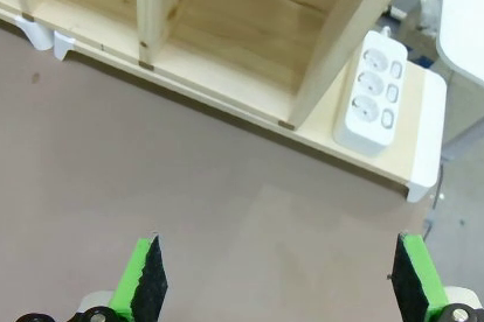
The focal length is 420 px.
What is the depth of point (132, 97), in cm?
55.1
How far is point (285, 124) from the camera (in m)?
0.520
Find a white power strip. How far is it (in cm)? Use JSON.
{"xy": [367, 114], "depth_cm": 52.0}
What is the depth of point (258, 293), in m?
0.486
